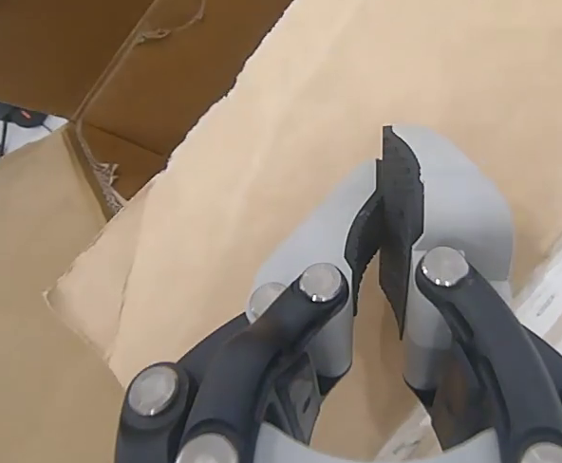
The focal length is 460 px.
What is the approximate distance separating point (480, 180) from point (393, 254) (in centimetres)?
2.8

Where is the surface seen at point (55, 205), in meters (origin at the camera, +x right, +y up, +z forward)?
(-0.130, 0.017, 0.295)

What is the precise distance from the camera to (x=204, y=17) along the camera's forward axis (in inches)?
13.27

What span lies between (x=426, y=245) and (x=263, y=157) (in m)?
0.077

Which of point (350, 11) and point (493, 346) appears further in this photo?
point (350, 11)

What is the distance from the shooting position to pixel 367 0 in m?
0.159

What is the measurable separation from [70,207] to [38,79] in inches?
3.79

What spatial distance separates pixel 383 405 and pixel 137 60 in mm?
296

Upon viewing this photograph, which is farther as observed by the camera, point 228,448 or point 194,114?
point 194,114

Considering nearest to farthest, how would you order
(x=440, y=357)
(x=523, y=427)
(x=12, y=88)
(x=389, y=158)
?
(x=523, y=427)
(x=440, y=357)
(x=389, y=158)
(x=12, y=88)

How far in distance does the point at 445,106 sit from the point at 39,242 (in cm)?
23.3

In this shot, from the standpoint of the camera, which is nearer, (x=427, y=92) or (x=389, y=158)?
(x=389, y=158)

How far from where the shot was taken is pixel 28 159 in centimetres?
33.4

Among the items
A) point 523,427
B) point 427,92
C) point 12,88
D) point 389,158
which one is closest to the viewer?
point 523,427

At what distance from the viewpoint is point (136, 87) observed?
348mm

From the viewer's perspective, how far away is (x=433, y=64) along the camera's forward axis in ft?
0.463

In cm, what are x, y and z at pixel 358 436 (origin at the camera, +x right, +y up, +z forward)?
(2.2, -6.0, 14.1)

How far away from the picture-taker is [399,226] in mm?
103

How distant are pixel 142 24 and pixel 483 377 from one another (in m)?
0.330

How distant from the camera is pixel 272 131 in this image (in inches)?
6.01

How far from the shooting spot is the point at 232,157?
159mm

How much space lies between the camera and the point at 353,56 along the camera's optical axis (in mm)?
149

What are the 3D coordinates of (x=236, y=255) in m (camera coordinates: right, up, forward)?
(-0.015, -0.007, 0.155)
